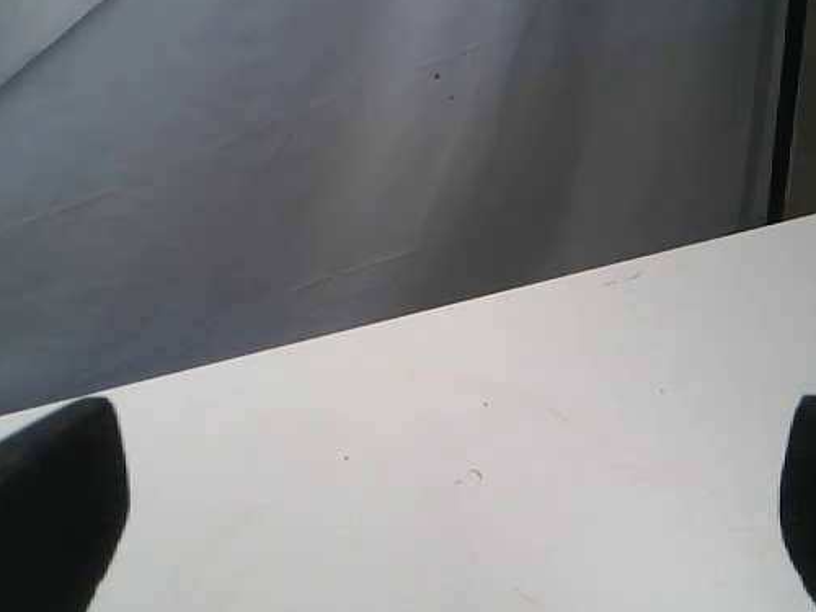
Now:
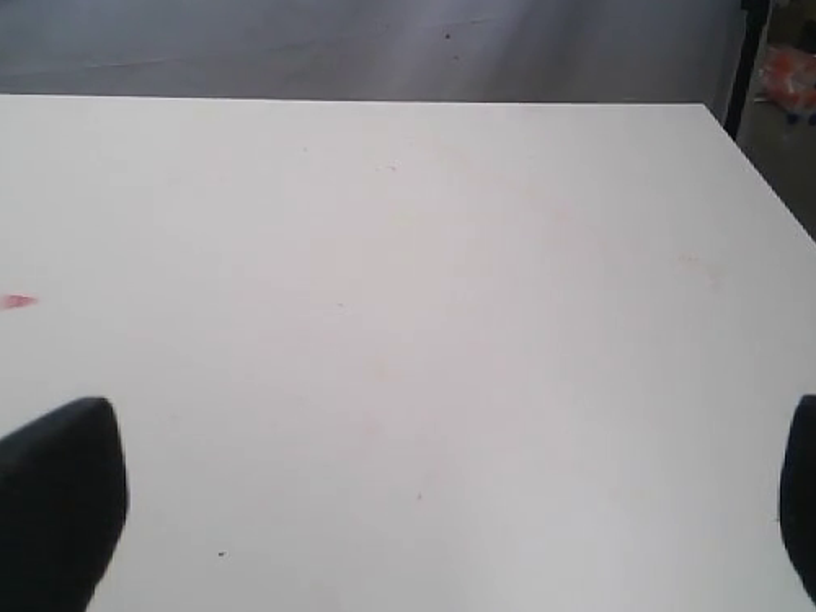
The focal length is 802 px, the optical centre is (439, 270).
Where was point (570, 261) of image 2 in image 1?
out of view
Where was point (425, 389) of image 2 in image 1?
out of view
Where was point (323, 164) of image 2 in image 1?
[379, 487]
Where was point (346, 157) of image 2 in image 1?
[406, 461]
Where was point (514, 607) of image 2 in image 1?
out of view
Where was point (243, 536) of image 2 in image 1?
out of view
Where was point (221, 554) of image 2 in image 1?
out of view
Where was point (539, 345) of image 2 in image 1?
out of view
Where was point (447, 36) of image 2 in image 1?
[436, 76]
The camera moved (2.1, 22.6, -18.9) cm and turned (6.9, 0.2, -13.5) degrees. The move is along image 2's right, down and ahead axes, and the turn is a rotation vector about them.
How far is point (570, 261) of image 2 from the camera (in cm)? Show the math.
Match in image 1: out of view, so can't triangulate
Depth: about 49.3 cm
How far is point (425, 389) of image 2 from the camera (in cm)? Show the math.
Match in image 1: out of view, so can't triangulate
Depth: about 39.6 cm
